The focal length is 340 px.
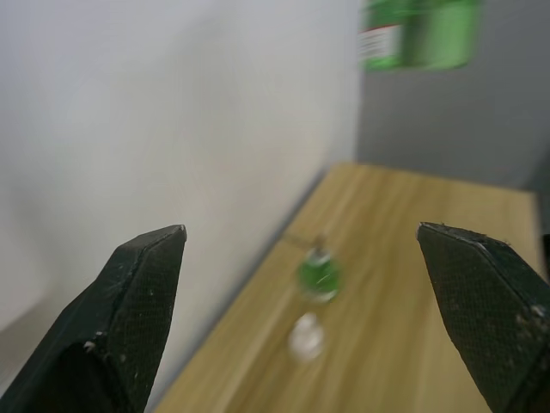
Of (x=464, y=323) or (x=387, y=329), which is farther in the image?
(x=387, y=329)

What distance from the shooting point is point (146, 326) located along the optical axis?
7.1 cm

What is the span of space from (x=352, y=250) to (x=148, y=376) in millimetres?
355

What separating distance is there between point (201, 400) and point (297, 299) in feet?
0.428

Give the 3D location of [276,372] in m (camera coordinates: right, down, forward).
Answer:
(0.003, 0.152, 0.301)

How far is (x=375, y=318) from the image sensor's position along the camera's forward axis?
33.0cm

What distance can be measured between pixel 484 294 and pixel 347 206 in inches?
16.14

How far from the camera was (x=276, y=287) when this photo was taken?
1.222 ft

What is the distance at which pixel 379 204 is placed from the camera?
1.554 feet

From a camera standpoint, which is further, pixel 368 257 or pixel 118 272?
pixel 368 257

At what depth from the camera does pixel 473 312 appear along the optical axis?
73mm

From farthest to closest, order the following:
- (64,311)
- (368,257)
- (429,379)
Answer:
(368,257), (429,379), (64,311)

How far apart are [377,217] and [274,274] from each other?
0.539ft

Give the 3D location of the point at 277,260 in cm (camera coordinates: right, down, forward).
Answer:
(0.5, 6.8, 40.2)

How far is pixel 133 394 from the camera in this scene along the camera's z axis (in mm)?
65

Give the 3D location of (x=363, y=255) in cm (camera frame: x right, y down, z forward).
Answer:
(10.5, 6.2, 39.7)

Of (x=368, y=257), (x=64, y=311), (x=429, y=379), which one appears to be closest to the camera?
(x=64, y=311)

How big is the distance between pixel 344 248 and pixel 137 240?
350mm

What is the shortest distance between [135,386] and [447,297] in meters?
0.074

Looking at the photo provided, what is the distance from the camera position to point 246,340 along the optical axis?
329 millimetres

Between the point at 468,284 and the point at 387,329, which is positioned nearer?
the point at 468,284

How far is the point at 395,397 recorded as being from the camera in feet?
0.902

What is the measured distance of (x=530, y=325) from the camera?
0.059 metres
